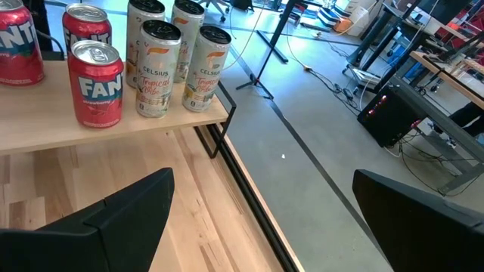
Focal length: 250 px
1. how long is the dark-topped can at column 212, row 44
~0.159 metres
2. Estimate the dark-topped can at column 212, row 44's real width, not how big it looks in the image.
~0.053 metres
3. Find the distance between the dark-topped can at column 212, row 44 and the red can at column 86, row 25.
~0.187 metres
